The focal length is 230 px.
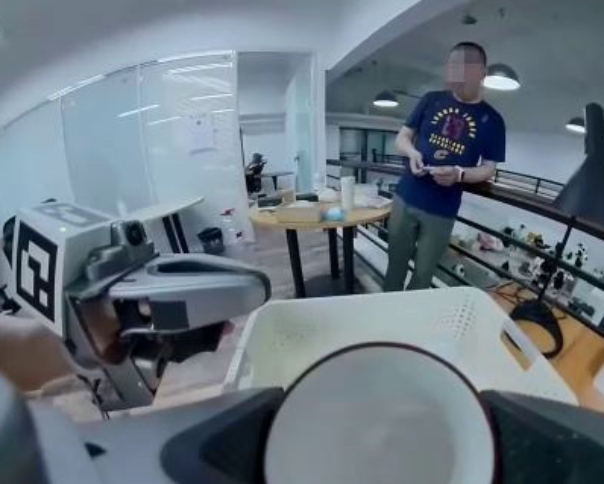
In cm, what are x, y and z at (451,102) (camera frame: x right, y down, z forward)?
(61.7, -67.5, 83.2)

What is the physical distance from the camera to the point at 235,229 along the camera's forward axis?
3.02 metres

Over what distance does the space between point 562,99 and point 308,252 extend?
5.62 meters

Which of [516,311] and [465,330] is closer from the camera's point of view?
[465,330]

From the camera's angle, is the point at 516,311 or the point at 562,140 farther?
the point at 562,140

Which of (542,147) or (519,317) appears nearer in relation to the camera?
(519,317)

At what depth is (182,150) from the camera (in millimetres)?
2644

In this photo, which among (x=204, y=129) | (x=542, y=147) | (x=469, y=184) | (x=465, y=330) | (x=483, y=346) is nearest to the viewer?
(x=483, y=346)

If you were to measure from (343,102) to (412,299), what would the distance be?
5707 millimetres

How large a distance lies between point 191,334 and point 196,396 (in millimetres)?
256

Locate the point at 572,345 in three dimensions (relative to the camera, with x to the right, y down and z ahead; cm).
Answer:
(56.3, 20.8, 22.8)

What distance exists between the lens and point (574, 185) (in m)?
0.20

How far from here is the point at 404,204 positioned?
1104mm

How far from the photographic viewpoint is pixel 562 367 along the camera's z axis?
0.20m

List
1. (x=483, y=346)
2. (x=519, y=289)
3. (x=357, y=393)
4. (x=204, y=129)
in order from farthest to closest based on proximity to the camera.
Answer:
(x=204, y=129), (x=519, y=289), (x=483, y=346), (x=357, y=393)

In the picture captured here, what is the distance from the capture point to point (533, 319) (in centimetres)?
32.0

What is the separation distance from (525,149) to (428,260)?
18.736ft

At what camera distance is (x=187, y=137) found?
2.61 metres

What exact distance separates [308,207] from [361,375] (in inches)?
43.16

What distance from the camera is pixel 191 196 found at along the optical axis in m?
2.67

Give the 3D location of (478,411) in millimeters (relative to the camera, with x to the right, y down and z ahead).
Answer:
(51, 53, 44)

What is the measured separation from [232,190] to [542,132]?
6222mm

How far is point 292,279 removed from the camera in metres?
2.12
